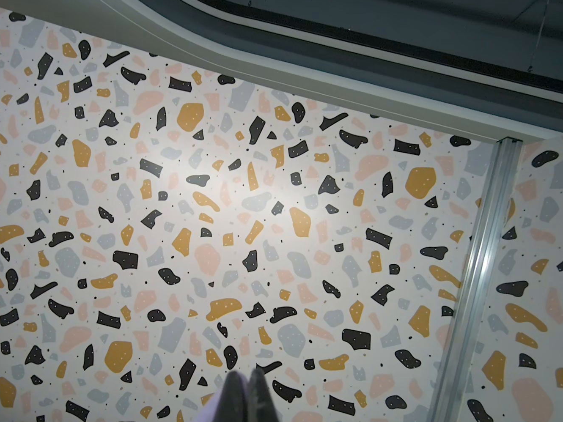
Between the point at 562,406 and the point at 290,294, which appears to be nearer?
the point at 562,406

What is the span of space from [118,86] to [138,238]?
0.318 metres

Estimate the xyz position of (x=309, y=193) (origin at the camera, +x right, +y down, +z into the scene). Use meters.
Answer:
(0.054, -0.033, 0.604)

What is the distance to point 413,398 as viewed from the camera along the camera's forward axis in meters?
0.567

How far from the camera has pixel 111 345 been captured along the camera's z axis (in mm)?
541

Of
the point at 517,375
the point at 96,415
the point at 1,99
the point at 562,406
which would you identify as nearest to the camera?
the point at 562,406

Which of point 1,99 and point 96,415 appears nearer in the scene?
point 96,415

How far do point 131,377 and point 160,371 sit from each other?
6.3cm

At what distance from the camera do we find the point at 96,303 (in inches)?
21.53

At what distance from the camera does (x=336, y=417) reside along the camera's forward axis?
0.556 meters

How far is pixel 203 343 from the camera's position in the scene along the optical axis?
0.555 meters

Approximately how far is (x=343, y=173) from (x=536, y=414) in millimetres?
443

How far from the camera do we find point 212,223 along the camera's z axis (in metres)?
0.585

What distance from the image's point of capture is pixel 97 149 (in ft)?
1.899

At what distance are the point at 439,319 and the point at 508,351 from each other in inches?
4.18

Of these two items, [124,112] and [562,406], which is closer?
[562,406]

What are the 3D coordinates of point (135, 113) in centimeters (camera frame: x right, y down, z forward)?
(-32.3, -20.0, 59.5)

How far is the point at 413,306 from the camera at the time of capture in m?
0.587

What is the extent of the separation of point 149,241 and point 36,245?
24.9 centimetres

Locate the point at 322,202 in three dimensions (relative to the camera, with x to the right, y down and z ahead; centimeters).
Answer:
(7.8, -1.5, 60.3)

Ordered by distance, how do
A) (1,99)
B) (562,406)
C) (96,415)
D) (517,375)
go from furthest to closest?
1. (1,99)
2. (96,415)
3. (517,375)
4. (562,406)

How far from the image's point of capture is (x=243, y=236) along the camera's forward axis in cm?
58.6

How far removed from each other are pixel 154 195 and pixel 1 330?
1.382 ft
